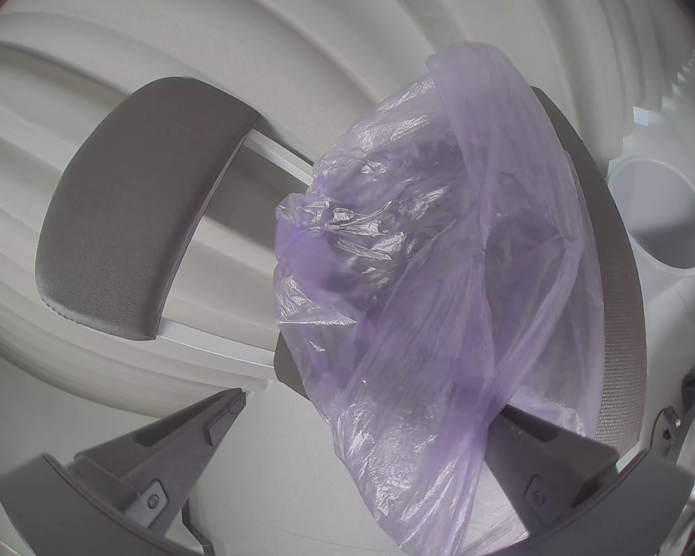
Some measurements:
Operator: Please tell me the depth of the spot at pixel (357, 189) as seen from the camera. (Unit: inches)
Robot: about 9.6 inches
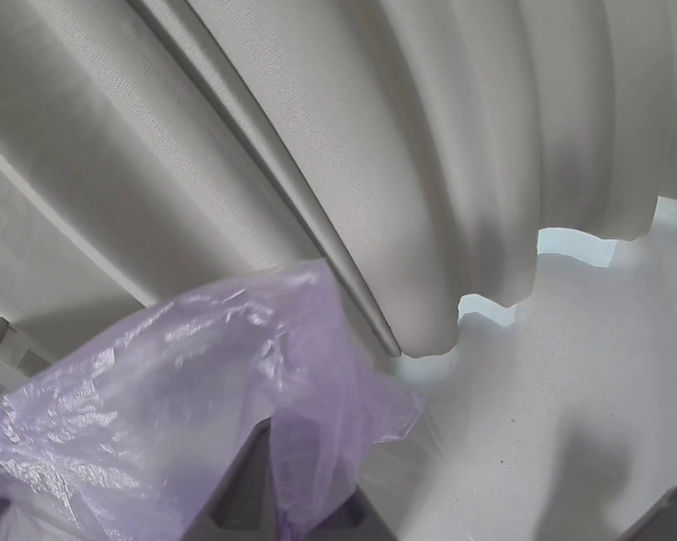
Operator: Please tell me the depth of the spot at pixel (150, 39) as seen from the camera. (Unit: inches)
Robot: about 4.6 inches
